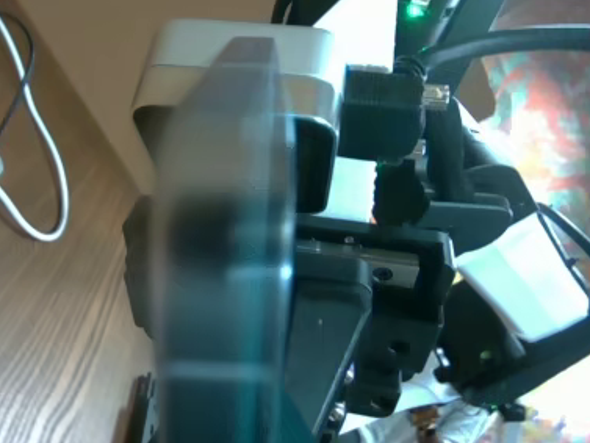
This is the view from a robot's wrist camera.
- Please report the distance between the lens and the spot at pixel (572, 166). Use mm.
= 2893
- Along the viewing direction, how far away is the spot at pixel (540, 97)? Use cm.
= 271.4
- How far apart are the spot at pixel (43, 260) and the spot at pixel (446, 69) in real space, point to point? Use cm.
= 50.5
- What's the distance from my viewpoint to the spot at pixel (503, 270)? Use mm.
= 316
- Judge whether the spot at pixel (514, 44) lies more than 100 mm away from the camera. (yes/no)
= Yes
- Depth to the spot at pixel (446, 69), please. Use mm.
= 197
